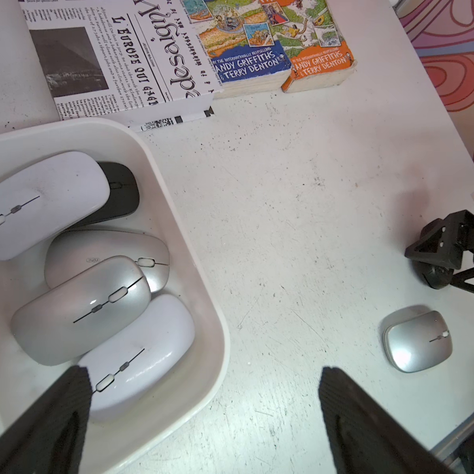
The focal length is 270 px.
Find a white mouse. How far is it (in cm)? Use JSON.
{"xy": [126, 364], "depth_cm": 23.0}
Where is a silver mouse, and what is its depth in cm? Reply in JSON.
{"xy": [416, 339], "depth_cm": 32.9}
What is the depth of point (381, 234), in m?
0.388
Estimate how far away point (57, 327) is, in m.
0.213
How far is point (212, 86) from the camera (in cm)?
31.2
